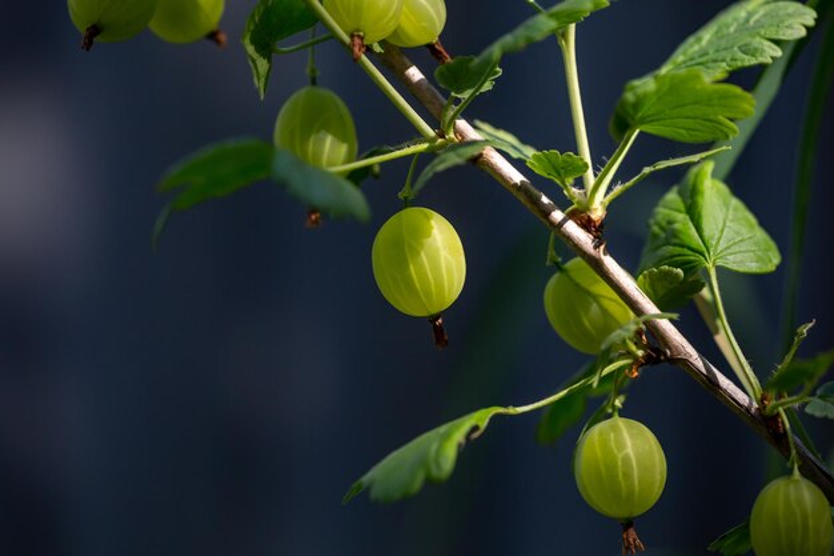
**Jaw opening for the gooseberry berry located at (621, 472)?**
0.016 metres, roughly.

**Hey, how wide's the small green fruit located at (418, 262)?**
I'd estimate 0.016 metres.

**What's your best estimate of how long the gooseberry berry located at (621, 472) is?**
I'd put the gooseberry berry located at (621, 472) at 0.023 metres.

**Could you estimate how far the green gooseberry located at (316, 128) is from the camera?**
Approximately 0.277 metres.

**How much is the width of the green gooseberry located at (316, 128)?**
Probably around 0.016 metres.

